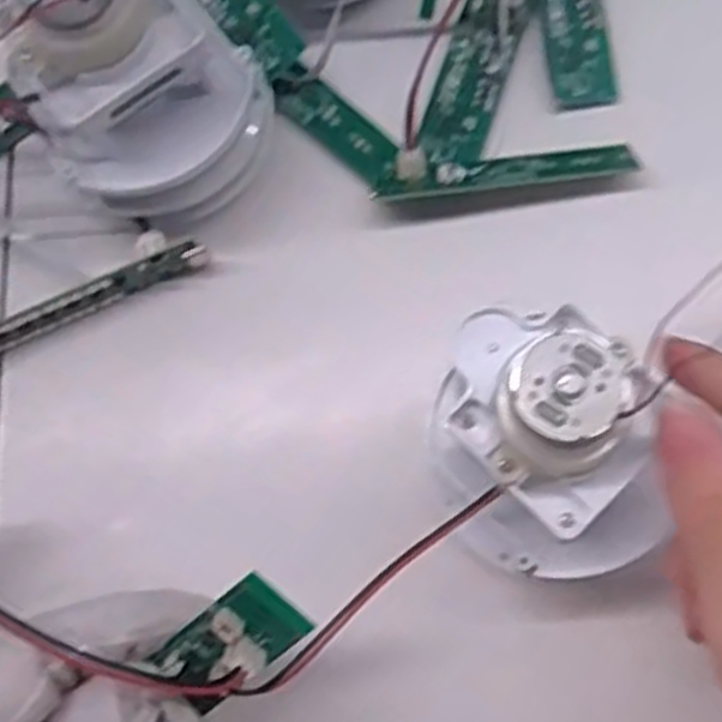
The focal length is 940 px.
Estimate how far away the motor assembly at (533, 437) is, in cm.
21.5
